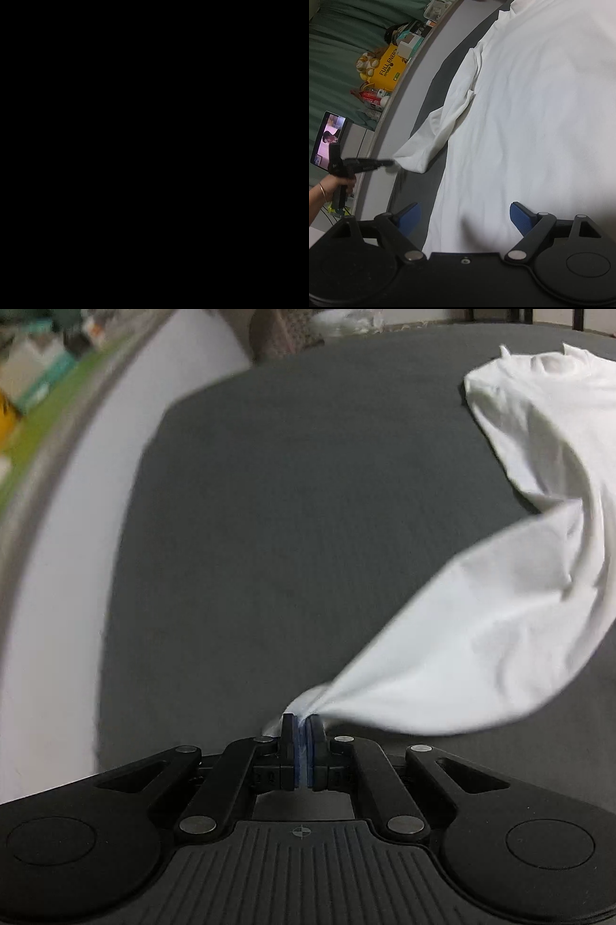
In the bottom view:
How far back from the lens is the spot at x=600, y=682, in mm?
Close to 199 millimetres.
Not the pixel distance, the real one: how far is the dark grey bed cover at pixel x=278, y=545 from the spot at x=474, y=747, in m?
They're about 0.233 metres apart.
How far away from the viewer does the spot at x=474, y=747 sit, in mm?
193 millimetres from the camera.
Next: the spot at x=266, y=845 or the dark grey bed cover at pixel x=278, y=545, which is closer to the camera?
the spot at x=266, y=845
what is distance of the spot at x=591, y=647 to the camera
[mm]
199 millimetres.
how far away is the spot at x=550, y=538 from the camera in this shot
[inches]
Looks like 8.2 inches.
